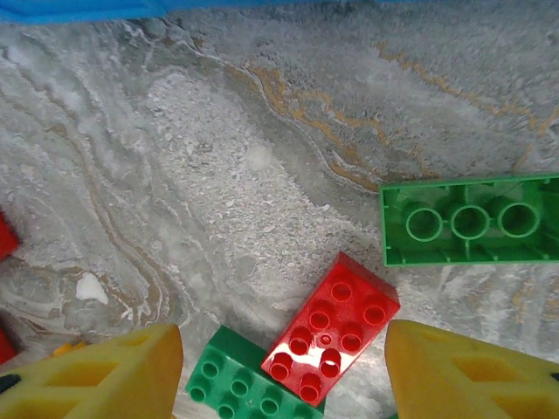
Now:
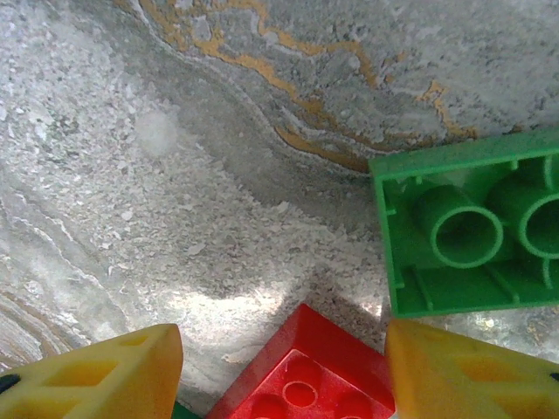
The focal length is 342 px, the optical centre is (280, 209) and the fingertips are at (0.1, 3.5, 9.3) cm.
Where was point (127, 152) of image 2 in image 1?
[238, 166]
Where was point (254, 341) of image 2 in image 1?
[296, 294]
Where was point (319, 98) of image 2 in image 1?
[354, 148]
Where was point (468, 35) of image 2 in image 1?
[435, 124]
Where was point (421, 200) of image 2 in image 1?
[405, 207]
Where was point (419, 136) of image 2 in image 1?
[407, 174]
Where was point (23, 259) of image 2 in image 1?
[154, 226]
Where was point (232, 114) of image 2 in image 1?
[304, 151]
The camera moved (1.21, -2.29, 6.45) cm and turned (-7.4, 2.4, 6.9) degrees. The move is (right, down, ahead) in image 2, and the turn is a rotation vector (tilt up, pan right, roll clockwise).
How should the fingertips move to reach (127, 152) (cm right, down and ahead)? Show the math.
In image 1: (238, 166)
Lens distortion: small
With the camera's turn undone = (238, 166) rotated by (7.4, -2.4, -6.9) degrees = (214, 126)
Parallax in x = 214 - 127 = 87 px
Pixels from centre = 214 - 280 = -66 px
Depth = (focal length * move right - pixels from centre * move ahead) / parallax = (342 * 1.21 - (-66) * 6.45) / 87 = (413.82 - (-425.7)) / 87 = 839.52 / 87 = 9.6 cm
Right of the camera = (x - centre x) * depth / focal length = (127 - 280) * 9.6 / 342 = -4.3 cm
Down from the camera = (y - centre y) * depth / focal length = (152 - 209) * 9.6 / 342 = -1.6 cm
From the fingertips = (right, down, depth) - fingertips = (-4.3, -1.6, 9.6) - (0.1, 3.5, 9.3) = (-4.4, -5.1, 0.3) cm
Would the fingertips close on that exact spot? no
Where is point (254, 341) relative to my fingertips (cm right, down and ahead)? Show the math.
In image 1: (296, 294)
Lens distortion: small
With the camera's turn undone = (296, 294) rotated by (7.4, -2.4, -6.9) degrees = (289, 247)
Parallax in y = 247 - 341 = -94 px
Pixels from centre = 247 - 209 = 38 px
Depth = (focal length * move down - pixels from centre * move ahead) / parallax = (342 * (-2.29) - 38 * 6.45) / (-94) = (-783.18 - 245.1) / (-94) = -1028.28 / (-94) = 10.9 cm
Right of the camera = (x - centre x) * depth / focal length = (254 - 280) * 10.9 / 342 = -0.8 cm
Down from the camera = (y - centre y) * depth / focal length = (341 - 209) * 10.9 / 342 = 4.2 cm
From the fingertips = (right, down, depth) - fingertips = (-0.8, 4.2, 10.9) - (0.1, 3.5, 9.3) = (-0.9, 0.7, 1.6) cm
Would the fingertips close on that exact spot? maybe
